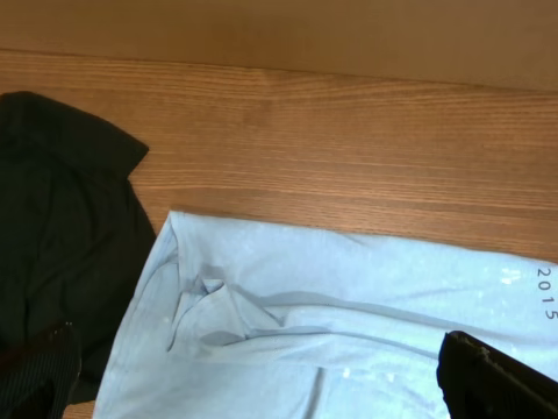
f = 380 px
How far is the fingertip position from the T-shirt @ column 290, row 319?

345 mm.

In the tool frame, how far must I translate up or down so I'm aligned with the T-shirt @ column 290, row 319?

Down by 226 mm.

